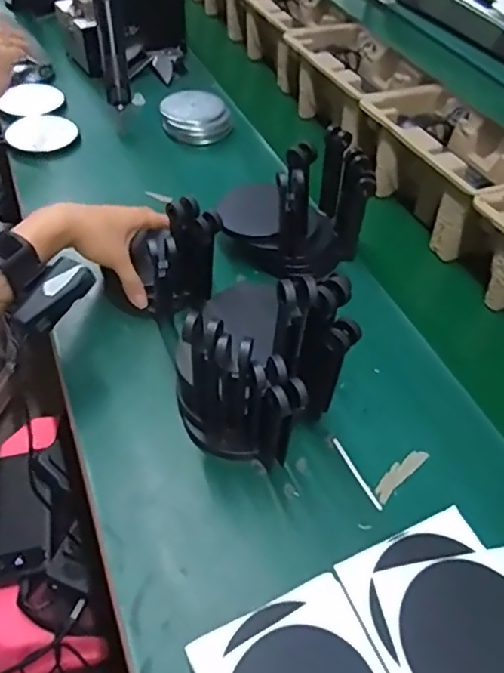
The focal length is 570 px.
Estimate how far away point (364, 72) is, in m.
0.815
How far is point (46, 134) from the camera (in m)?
0.802
